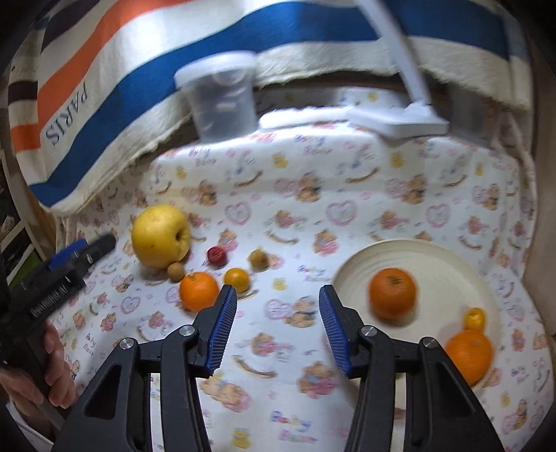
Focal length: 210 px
Between the surface at (108, 191) and the surface at (387, 140), the one more in the foreground is the surface at (387, 140).
Looking through the camera, the surface at (295, 341) is about 0.18 m away.
Looking at the surface at (330, 67) and the surface at (251, 341), the camera sits closer to the surface at (251, 341).
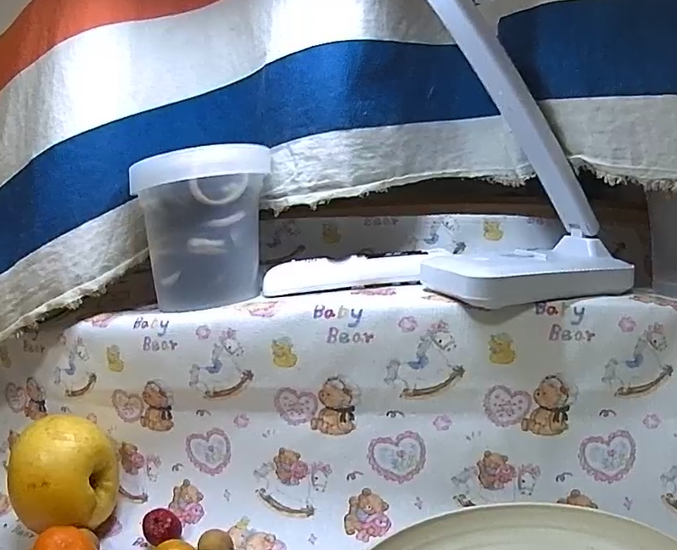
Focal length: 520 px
Between the surface at (672, 478) and the surface at (175, 394), the one more in the foreground is the surface at (672, 478).
Looking through the camera, the surface at (630, 481) is about 0.26 m away.
Looking at the surface at (176, 204) and the surface at (348, 217), the camera sits closer to the surface at (176, 204).
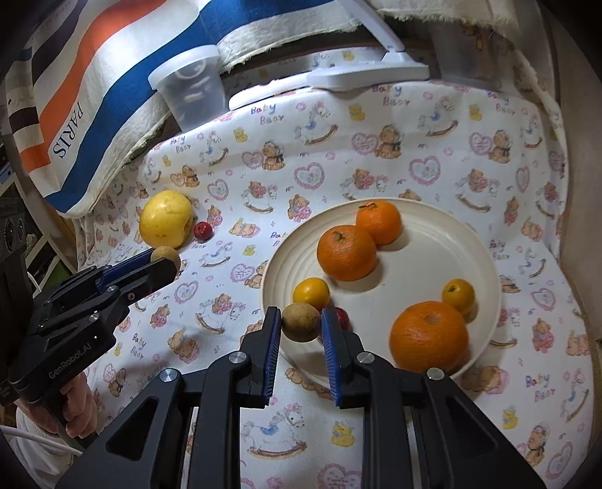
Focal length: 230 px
Between the surface at (258, 182) and the surface at (439, 280), the one more in the foreground is the surface at (439, 280).
Looking through the camera, the surface at (289, 287) is about 0.20 m away.
Looking at the surface at (177, 375) and the surface at (430, 246), the camera sits closer to the surface at (177, 375).
